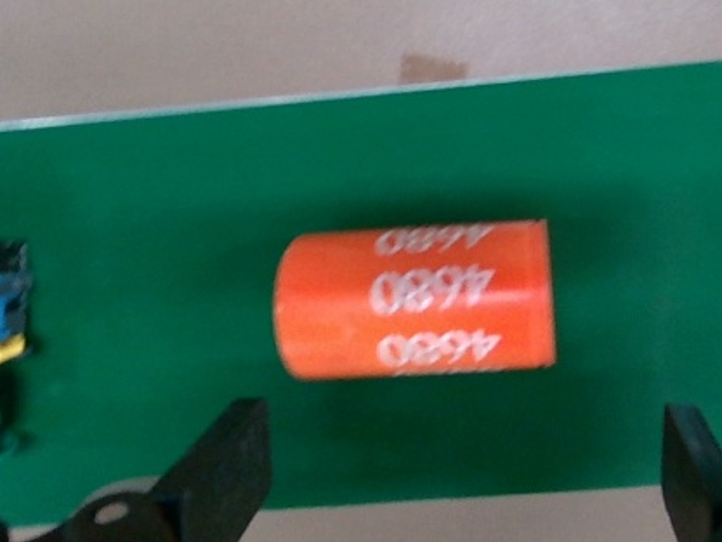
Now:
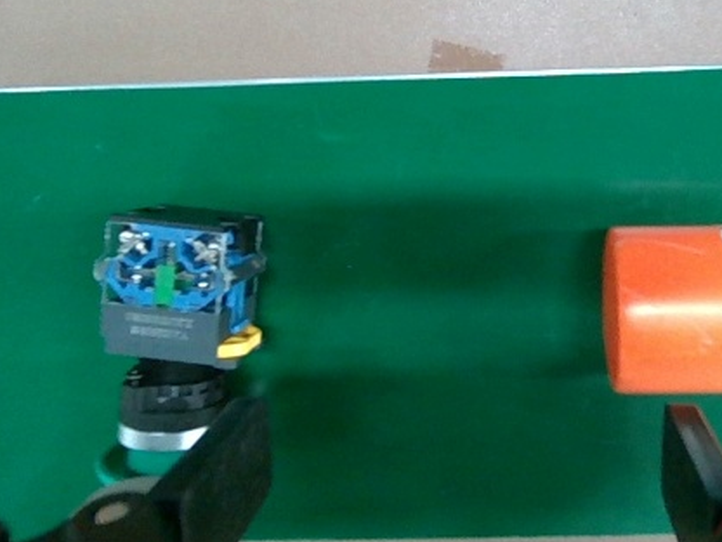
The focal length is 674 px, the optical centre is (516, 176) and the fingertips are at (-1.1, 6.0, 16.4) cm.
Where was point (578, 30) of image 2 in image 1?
[534, 37]
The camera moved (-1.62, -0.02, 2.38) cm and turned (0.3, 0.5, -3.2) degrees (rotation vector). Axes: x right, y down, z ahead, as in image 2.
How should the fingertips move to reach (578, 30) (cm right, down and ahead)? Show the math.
In image 1: (534, 37)
Lens distortion: small
With the camera's turn undone = (534, 37) rotated by (-0.3, -0.5, 3.2) degrees = (536, 42)
Parallax in x = 536 − 578 = -42 px
Pixels from centre = 536 − 516 = 20 px
Depth = (focal length × move right − pixels from centre × move ahead) / parallax = (674 × (-1.62) − 20 × 2.38) / (-42) = (-1091.88 − 47.6) / (-42) = -1139.48 / (-42) = 27.1 cm
Right of the camera = (x − centre x) × depth / focal length = (578 − 516) × 27.1 / 674 = 2.5 cm
Down from the camera = (y − centre y) × depth / focal length = (30 − 176) × 27.1 / 674 = -5.9 cm
From the fingertips = (right, down, depth) − fingertips = (2.5, -5.9, 27.1) − (-1.1, 6.0, 16.4) = (3.6, -11.9, 10.7) cm
Between the fingers? no
